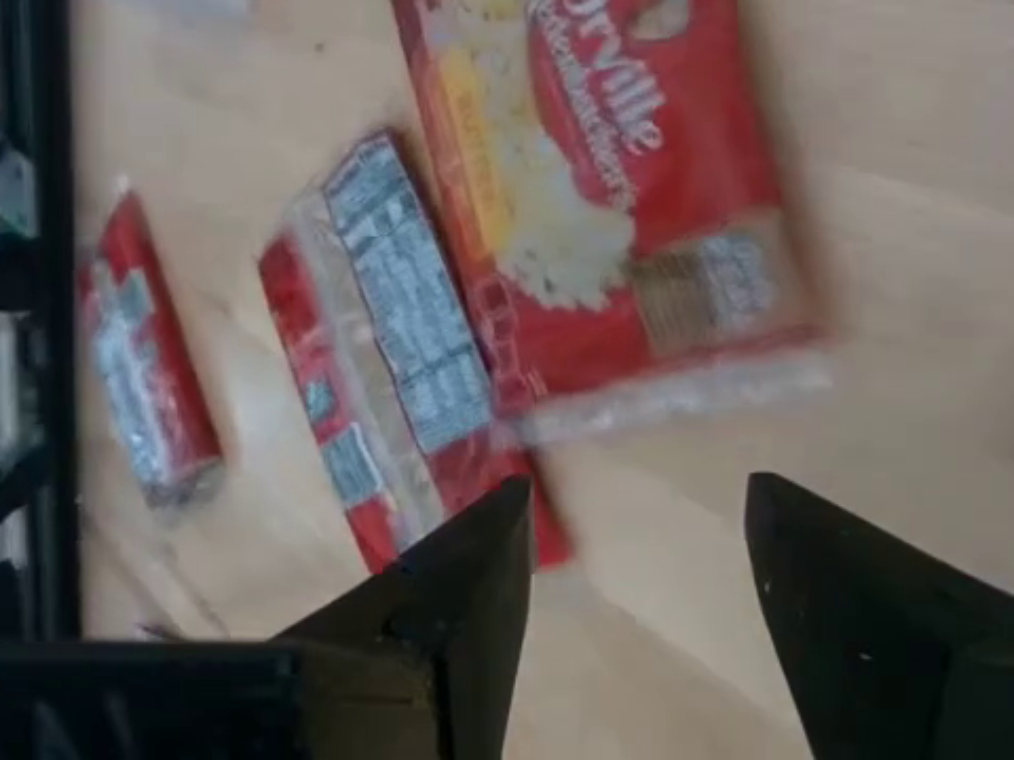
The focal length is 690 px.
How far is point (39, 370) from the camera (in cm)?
47.1
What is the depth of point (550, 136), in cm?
18.4
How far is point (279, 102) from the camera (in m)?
0.282
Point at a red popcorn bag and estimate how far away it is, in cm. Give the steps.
Position in the image: (129, 319)
Endpoints: (102, 238), (189, 500)
Span in the image = √((189 - 102)² + (500 - 238)²) = 276 px
Real span ≈ 16.0 cm
Distance from the camera = focal length × real span / span in the image = 690 × 16.0 / 276 = 40.0 cm
